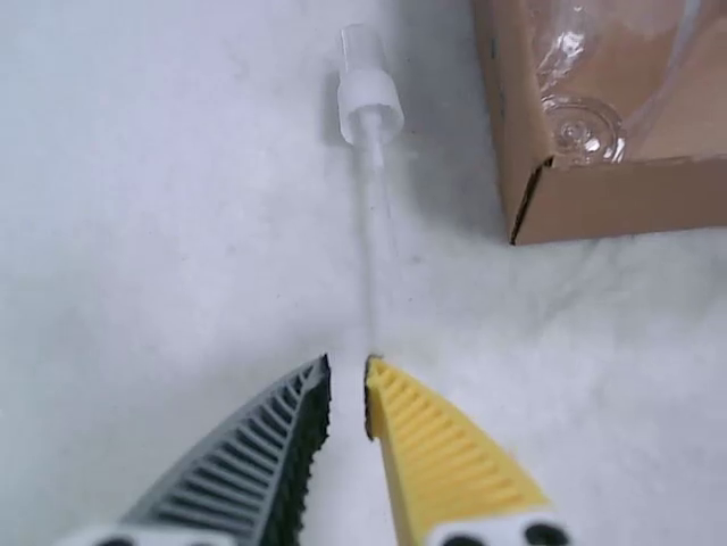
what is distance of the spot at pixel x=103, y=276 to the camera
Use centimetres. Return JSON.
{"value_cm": 18.3}
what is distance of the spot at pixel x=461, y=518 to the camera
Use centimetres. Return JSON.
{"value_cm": 8.4}
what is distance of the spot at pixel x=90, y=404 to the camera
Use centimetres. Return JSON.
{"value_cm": 17.0}
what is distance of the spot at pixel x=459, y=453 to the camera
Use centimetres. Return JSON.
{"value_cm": 9.8}
